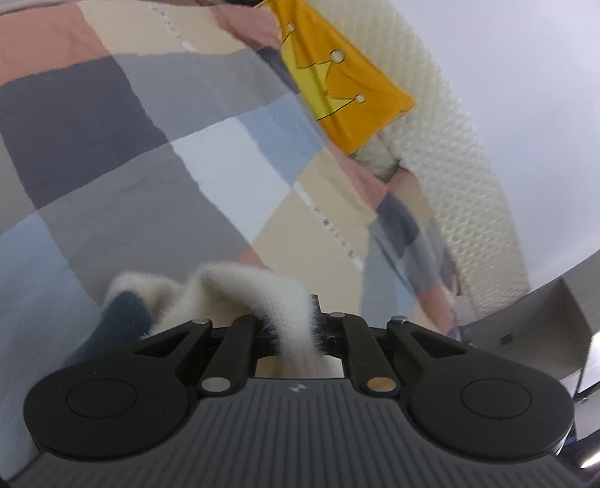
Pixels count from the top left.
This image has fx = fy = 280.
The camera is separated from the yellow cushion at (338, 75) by 80.2 centimeters.
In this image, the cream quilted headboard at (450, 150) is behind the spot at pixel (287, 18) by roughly 24.6 centimeters.
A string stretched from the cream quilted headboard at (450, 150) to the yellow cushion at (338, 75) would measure 53.4 centimeters.
